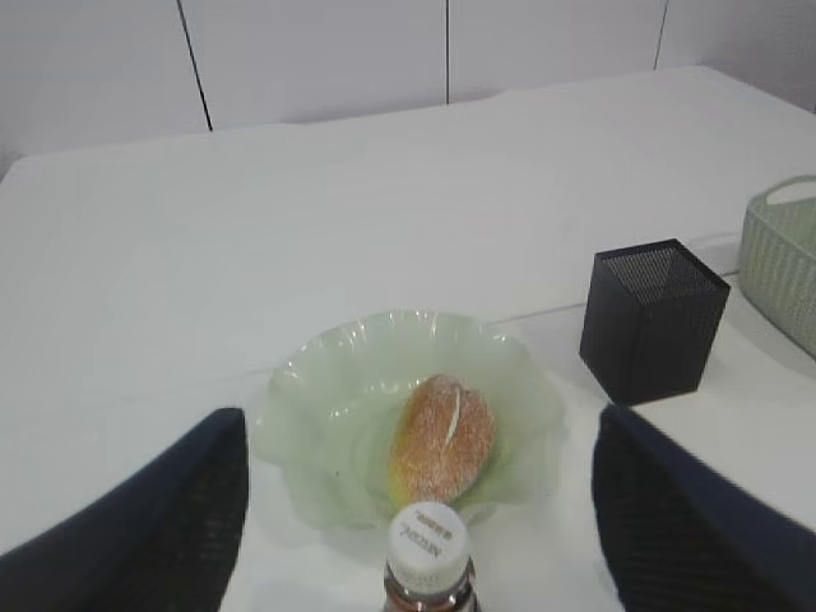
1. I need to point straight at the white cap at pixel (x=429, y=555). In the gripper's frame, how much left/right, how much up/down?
0.5cm right and 10.7cm down
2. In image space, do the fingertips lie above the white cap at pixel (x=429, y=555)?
yes
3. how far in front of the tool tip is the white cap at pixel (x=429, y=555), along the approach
8.4cm
